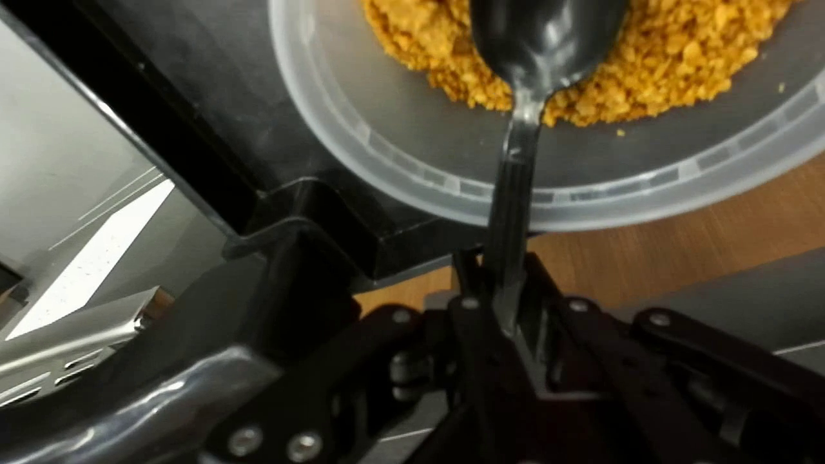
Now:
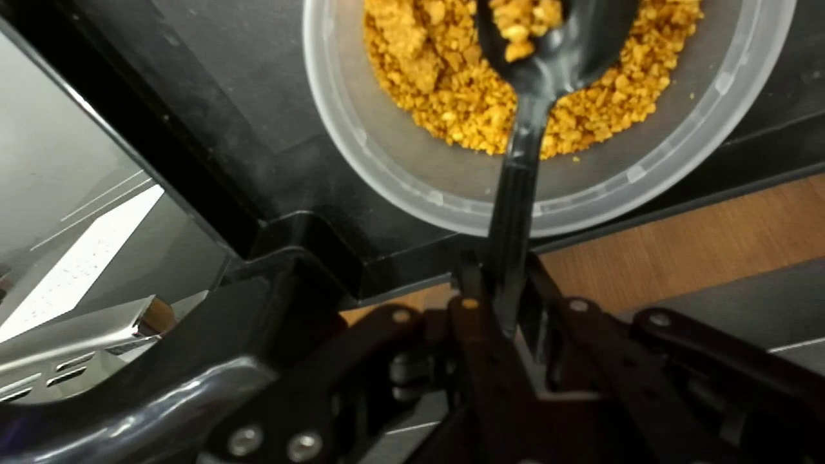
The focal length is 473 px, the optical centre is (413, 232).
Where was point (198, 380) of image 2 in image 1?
[184, 377]
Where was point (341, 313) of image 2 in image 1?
[355, 296]
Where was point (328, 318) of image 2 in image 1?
[339, 300]
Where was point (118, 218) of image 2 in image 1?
[131, 213]
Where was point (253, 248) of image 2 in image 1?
[250, 221]
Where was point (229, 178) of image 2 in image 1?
[220, 140]
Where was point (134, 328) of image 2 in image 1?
[136, 322]
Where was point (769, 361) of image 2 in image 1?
on the gripper
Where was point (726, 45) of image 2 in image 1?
out of view
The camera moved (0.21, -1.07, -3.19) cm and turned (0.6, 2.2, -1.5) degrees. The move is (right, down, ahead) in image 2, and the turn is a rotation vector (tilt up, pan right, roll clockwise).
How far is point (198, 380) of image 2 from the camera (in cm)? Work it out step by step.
Match in image 1: (184, 377)
Lens distortion: small
With the camera's turn undone = (184, 377) rotated by (-0.6, -2.2, 1.5) degrees = (156, 379)
Parallax in x = 156 - 198 = -42 px
Pixels from centre = 156 - 413 = -257 px
Depth = (focal length × move right - pixels from centre × move ahead) / parallax = (473 × 0.21 - (-257) × (-3.19)) / (-42) = (99.33 - 819.83) / (-42) = -720.5 / (-42) = 17.2 cm
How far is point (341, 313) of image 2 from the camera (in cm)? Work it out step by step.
Match in image 1: (355, 296)
Lens distortion: small
With the camera's turn undone = (355, 296) rotated by (-0.6, -2.2, 1.5) degrees = (335, 300)
Parallax in y = 300 - 313 = -13 px
Pixels from centre = 300 - 232 = 68 px
Depth = (focal length × move down - pixels from centre × move ahead) / parallax = (473 × (-1.07) - 68 × (-3.19)) / (-13) = (-506.11 - (-216.92)) / (-13) = -289.19 / (-13) = 22.2 cm
